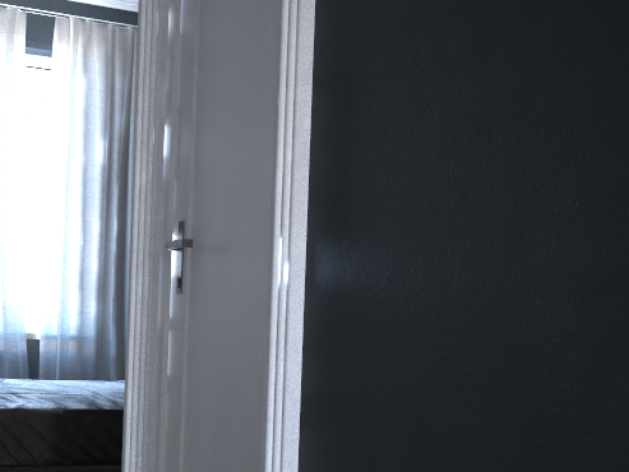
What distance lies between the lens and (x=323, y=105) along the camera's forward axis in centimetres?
250

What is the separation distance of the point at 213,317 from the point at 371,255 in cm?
87

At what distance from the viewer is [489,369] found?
1902 mm

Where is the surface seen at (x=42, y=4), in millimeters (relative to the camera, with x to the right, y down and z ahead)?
(-1703, -1442, 7205)

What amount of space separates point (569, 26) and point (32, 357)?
18.8 feet

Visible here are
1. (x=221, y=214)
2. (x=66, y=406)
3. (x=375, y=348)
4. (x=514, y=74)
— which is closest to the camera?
(x=514, y=74)

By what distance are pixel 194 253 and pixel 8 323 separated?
3.81m

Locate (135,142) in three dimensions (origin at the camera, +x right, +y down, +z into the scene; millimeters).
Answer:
(-532, -277, 3390)

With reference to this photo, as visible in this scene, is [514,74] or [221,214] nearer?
[514,74]

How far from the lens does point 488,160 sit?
196cm

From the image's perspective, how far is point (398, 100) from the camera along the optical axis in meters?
2.23

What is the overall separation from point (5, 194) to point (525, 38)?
17.4 ft

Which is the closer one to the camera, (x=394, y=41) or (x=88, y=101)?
(x=394, y=41)

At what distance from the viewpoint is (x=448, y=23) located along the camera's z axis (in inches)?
82.7

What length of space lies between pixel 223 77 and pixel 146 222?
53 centimetres

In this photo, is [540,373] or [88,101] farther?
[88,101]

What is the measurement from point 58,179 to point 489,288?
536cm

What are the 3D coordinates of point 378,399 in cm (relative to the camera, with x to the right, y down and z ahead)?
(13, 32, 220)

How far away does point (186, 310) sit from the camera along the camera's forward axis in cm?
319

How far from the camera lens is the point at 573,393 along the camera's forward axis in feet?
5.63

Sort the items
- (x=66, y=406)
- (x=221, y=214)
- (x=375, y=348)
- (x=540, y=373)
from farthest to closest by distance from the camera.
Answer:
(x=66, y=406), (x=221, y=214), (x=375, y=348), (x=540, y=373)

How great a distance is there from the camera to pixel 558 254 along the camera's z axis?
1.78m

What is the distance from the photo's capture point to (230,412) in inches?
114
